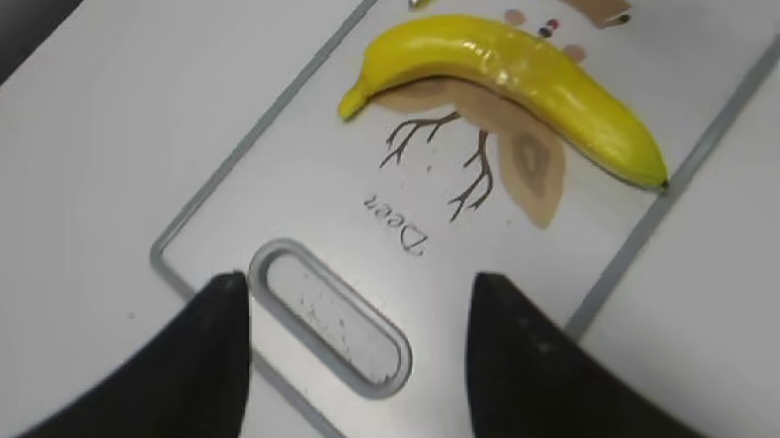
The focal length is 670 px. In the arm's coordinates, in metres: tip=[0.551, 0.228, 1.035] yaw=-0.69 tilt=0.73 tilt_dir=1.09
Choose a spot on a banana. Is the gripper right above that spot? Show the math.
Banana: pixel (486, 52)
Where the gripper would land: (436, 371)
Offset right in the image ~ 0.035 m
Offset up in the image ~ 0.168 m
Image right, in the arm's axes = (cos(yaw), sin(yaw)) = (cos(-0.69), sin(-0.69)) = (0.771, -0.637)
Image up, in the arm's axes = (-sin(yaw), cos(yaw)) = (0.637, 0.771)
Move = offset right * image right + offset up * image up = 0.035 * (0.771, -0.637) + 0.168 * (0.637, 0.771) = (0.134, 0.107) m
Target = tip + move = (0.551, 0.228) + (0.134, 0.107) = (0.685, 0.335) m
Length of the move = sqrt(0.134**2 + 0.107**2) = 0.171 m
Lined up (within 0.02 m)? 0.171 >= 0.02, so no
